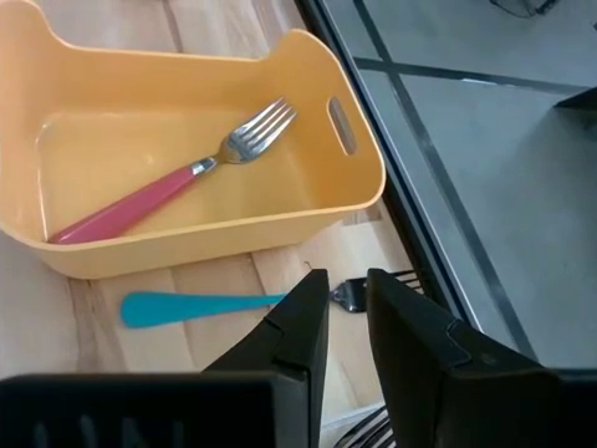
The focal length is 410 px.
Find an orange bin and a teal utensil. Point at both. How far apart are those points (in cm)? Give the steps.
Orange bin: pixel (111, 116), depth ≈ 27.4 cm
Teal utensil: pixel (149, 309), depth ≈ 23.2 cm
Offset in the image plane ≈ 12.9 cm
Depth offset = 27.4 - 23.2 = 4.2 cm
Distance = √(offset in the image plane² + depth offset²) = √(12.9² + 4.2²) = 13.6 cm
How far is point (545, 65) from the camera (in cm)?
263.6
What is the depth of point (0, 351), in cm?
19.7
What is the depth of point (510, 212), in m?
1.800
